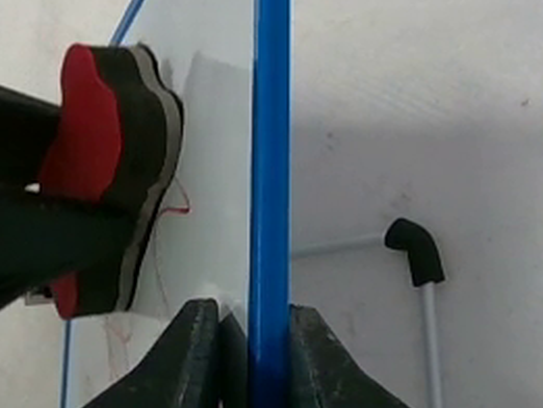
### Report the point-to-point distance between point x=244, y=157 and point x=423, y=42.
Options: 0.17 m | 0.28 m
0.17 m

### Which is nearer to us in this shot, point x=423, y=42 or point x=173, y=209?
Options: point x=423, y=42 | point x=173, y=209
point x=173, y=209

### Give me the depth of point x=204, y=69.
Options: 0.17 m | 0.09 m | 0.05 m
0.17 m

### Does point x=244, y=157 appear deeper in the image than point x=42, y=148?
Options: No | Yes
No

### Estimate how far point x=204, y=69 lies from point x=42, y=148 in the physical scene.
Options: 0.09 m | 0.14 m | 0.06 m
0.06 m

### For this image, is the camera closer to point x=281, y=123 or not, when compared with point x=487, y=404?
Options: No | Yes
Yes

